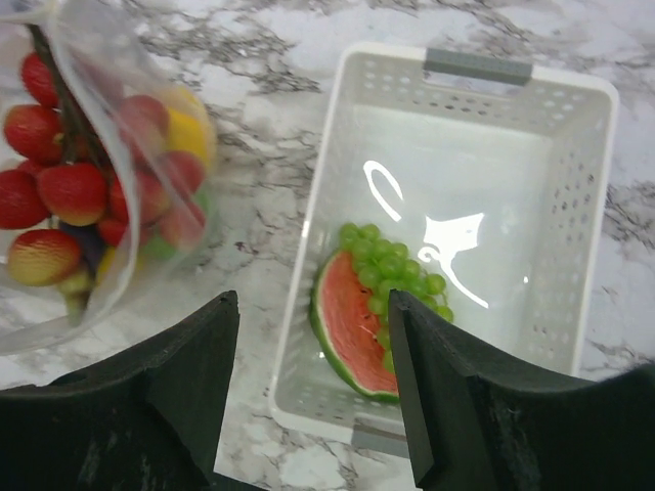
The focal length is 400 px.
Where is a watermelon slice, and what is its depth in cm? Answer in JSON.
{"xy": [344, 324], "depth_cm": 33.7}
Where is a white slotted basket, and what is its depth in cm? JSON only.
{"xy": [476, 158], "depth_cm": 37.4}
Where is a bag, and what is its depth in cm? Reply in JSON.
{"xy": [128, 158], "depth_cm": 19.0}
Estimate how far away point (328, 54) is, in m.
0.40
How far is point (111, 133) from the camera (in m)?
0.18
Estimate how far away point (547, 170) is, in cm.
36.7
